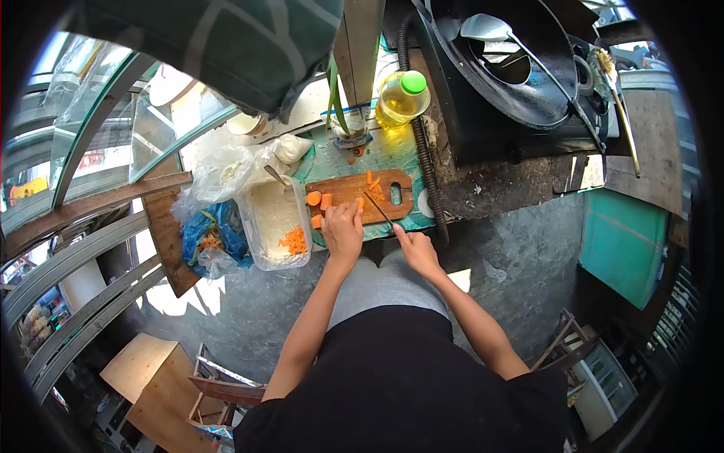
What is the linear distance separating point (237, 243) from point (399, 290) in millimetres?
383

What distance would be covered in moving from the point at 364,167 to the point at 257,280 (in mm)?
1276

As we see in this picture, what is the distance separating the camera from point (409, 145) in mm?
481

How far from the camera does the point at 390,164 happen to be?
498 millimetres

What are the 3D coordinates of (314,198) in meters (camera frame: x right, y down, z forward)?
(-0.082, -0.074, 0.485)

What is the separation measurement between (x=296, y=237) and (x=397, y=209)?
24.1 centimetres

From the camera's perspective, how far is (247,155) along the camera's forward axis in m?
0.37

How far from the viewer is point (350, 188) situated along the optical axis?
0.50 m

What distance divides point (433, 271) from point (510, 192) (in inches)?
12.45

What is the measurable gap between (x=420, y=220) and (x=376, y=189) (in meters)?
0.13

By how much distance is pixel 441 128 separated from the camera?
453 mm

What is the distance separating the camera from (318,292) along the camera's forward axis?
1.323 ft

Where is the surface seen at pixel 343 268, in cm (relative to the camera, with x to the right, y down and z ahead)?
(-1.6, 6.2, 41.2)

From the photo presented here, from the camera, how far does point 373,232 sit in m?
0.55

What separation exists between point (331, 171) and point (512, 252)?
145.5cm

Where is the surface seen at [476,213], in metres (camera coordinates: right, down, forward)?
(0.303, -0.048, 0.511)

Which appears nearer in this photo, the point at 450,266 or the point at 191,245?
the point at 191,245

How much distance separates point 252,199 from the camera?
49.8 centimetres

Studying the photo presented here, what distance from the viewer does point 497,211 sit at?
1.663 ft
